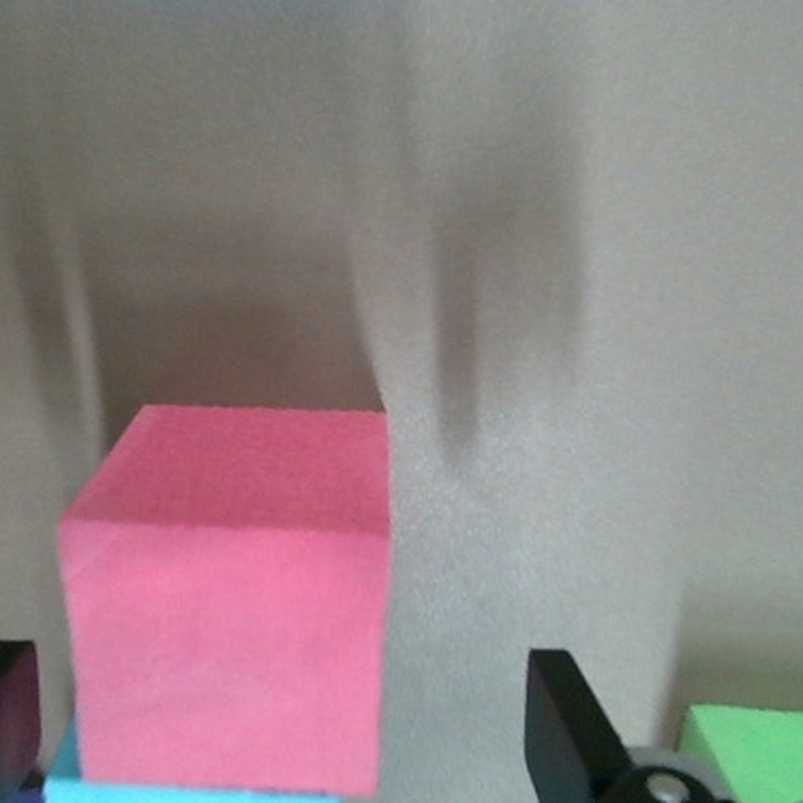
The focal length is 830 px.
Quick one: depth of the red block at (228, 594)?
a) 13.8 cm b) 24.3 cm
a
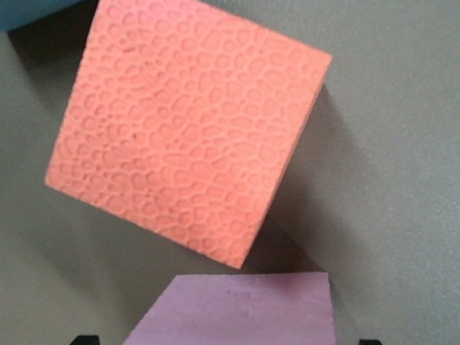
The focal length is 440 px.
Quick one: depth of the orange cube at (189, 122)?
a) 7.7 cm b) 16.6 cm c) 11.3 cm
c
